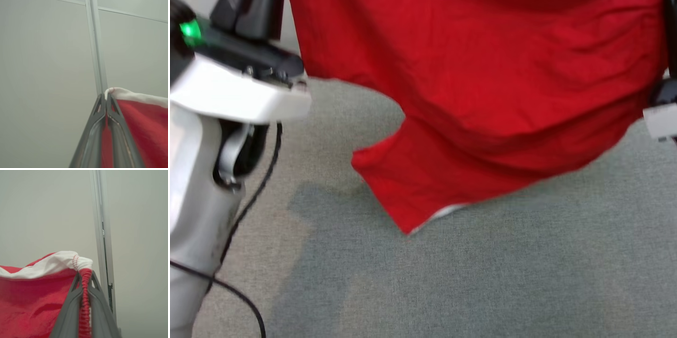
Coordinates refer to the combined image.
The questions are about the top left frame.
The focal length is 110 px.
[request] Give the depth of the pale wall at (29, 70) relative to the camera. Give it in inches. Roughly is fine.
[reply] I'd say 21 inches.
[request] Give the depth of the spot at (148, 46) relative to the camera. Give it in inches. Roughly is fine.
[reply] I'd say 29 inches.
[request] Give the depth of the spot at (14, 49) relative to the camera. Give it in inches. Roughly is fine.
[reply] I'd say 21 inches.
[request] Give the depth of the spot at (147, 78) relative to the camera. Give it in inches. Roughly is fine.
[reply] I'd say 28 inches.
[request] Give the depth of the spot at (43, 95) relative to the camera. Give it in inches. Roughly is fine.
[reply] I'd say 21 inches.
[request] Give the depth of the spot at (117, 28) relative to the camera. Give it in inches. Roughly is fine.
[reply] I'd say 27 inches.
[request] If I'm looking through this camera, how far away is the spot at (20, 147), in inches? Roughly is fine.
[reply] 20 inches.
